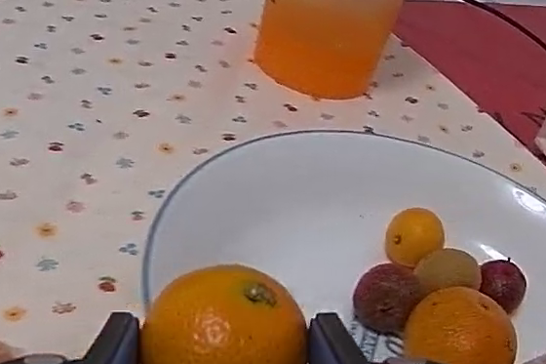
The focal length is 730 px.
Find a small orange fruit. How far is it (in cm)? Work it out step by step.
Location: (416, 230)
Edges: (386, 253), (438, 216)
Size in pixels = √((438 - 386)² + (253 - 216)²) = 64 px
Real size ≈ 2.7 cm
Depth = focal length · real size / size in pixels = 730 · 2.7 / 64 = 30.8 cm
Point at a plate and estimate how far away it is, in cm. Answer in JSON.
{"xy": [302, 208], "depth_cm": 30.0}
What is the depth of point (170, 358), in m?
0.14
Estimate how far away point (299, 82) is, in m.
0.42
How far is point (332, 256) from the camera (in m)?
0.30
